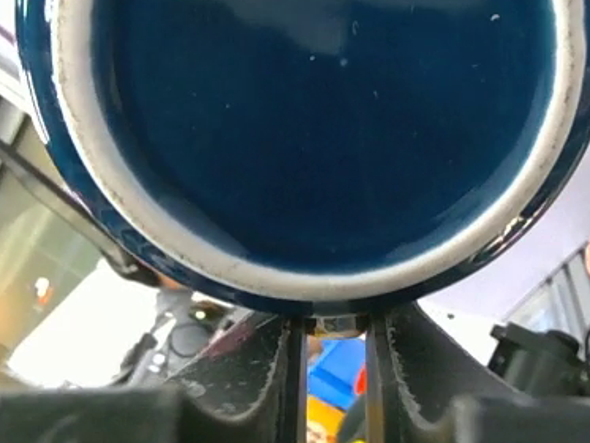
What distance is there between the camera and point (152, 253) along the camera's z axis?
0.330 ft

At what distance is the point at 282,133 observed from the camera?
9.8 cm

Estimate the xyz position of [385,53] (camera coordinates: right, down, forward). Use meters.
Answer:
(0.014, -0.026, 0.092)

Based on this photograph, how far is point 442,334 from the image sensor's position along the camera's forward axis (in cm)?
9.6

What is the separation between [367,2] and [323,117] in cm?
1.9

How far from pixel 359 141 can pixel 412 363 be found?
0.035 metres

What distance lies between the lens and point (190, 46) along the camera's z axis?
94 mm

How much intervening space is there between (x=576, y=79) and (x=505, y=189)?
0.065 ft

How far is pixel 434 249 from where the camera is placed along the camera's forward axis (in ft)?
0.321

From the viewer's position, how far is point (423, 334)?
0.311 ft

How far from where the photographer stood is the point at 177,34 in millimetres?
93

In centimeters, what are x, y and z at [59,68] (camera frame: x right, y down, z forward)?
(-3.3, -2.2, 9.1)

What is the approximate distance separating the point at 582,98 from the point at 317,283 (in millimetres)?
51

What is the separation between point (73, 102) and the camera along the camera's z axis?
0.093 meters

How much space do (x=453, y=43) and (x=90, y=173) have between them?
0.192ft

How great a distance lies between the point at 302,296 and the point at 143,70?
43 mm

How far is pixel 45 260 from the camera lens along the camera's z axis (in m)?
4.013

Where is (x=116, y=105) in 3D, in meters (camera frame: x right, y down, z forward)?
(-0.027, -0.018, 0.096)
